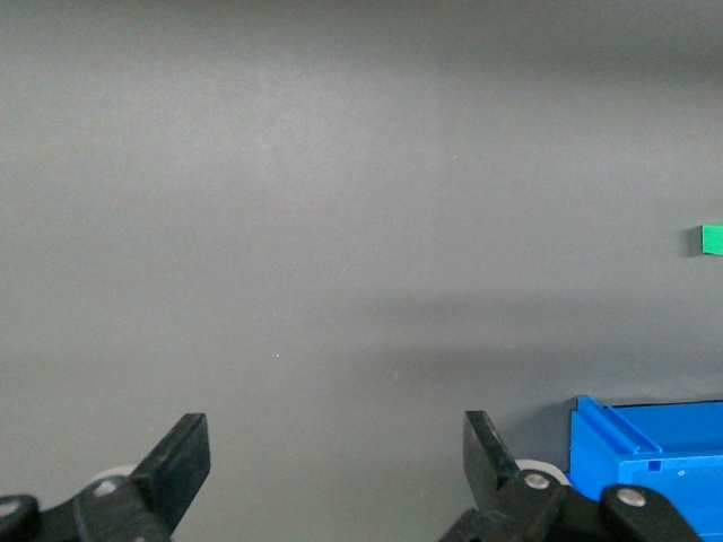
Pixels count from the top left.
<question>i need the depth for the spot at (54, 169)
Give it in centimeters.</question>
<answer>53.1 centimeters.</answer>
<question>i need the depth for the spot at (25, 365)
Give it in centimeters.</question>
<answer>57.2 centimeters.</answer>
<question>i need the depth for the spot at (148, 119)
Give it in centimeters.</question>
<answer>52.2 centimeters.</answer>
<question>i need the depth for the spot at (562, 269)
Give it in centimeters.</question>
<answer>55.9 centimeters.</answer>
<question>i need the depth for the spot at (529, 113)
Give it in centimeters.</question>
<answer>52.6 centimeters.</answer>
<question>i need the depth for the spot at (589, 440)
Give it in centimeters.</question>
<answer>53.6 centimeters.</answer>
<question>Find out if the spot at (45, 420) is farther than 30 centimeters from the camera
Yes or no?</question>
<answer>Yes.</answer>
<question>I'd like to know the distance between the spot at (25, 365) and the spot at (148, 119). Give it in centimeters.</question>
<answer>36.3 centimeters.</answer>
